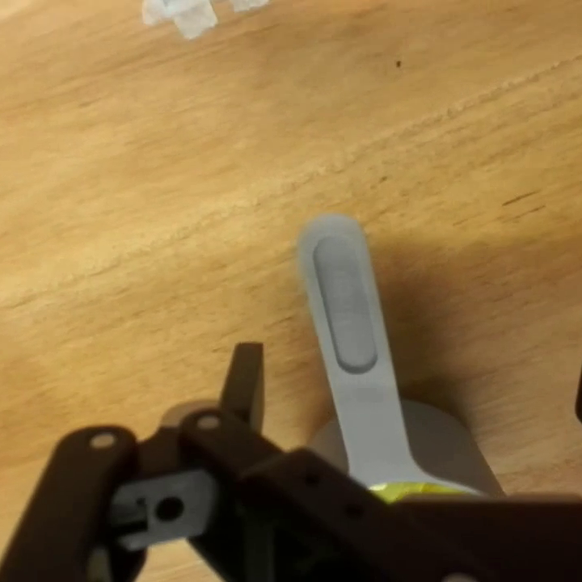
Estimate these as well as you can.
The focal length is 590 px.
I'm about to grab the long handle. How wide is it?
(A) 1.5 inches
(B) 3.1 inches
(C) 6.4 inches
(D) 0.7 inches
(D)
